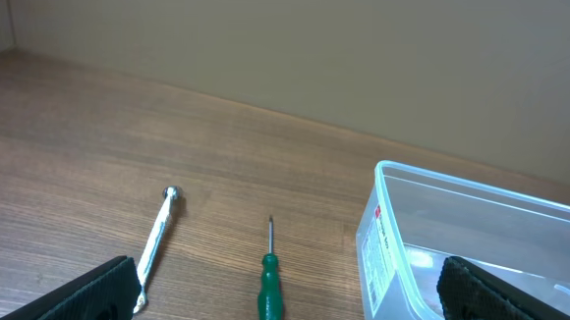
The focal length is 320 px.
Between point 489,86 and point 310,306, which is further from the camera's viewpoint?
point 489,86

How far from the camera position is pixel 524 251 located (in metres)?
0.359

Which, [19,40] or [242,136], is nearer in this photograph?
[242,136]

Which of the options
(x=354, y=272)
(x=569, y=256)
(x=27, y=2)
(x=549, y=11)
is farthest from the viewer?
(x=27, y=2)

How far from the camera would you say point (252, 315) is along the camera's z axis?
261 mm

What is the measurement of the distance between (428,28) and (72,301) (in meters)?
0.583

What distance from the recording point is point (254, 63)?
573mm

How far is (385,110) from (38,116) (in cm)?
54.3

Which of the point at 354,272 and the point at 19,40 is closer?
the point at 354,272

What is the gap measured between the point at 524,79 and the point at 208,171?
551 mm

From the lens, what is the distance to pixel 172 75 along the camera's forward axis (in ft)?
1.959

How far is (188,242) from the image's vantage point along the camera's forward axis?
0.308 meters

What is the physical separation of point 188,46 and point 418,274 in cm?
50.6

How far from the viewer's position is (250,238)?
0.331 meters

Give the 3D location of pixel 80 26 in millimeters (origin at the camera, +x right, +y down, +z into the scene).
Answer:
(-362, -236, 566)

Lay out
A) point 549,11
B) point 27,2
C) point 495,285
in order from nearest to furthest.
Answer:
point 495,285 → point 549,11 → point 27,2

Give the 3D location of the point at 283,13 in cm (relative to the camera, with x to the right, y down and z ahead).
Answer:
(-0.2, -24.3, 52.6)

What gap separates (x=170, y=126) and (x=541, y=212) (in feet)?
1.591

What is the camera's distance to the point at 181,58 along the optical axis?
1.901 ft

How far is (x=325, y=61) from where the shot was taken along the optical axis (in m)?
0.559

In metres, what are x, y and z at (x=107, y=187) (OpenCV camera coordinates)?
(-0.191, 0.030, 0.346)

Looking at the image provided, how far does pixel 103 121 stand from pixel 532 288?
58.5cm

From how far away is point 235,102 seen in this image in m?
0.604
